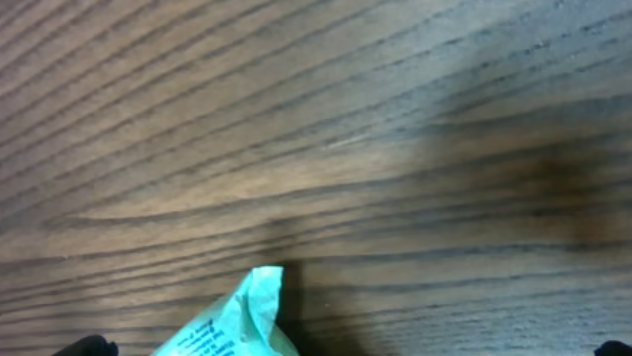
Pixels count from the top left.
measured depth of the spot at (0,152) (inches) = 7.7
measured depth of the spot at (363,227) (inches) = 5.5
measured depth of the spot at (405,12) (inches) = 4.9
measured depth of the spot at (235,28) (inches) = 5.8
measured depth of the spot at (438,280) (inches) = 5.2
measured depth of the spot at (171,60) (inches) = 6.2
depth of the spot at (518,138) (inches) = 4.7
